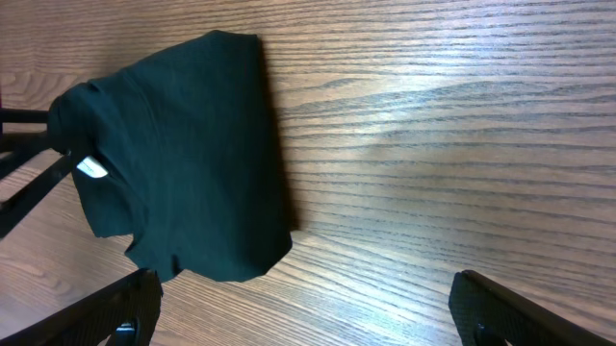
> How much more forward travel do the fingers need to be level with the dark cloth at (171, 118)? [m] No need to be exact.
Along where the gripper points, the separation between its tips and the dark cloth at (171, 118) is 0.14 meters.
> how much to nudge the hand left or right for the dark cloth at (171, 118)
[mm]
The lateral move that lines the hand up with the dark cloth at (171, 118) is 94 millimeters left.
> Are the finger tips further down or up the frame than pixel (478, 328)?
In the frame, the finger tips appear further up.
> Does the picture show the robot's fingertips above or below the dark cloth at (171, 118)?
The robot's fingertips appear below the dark cloth at (171, 118) in the picture.
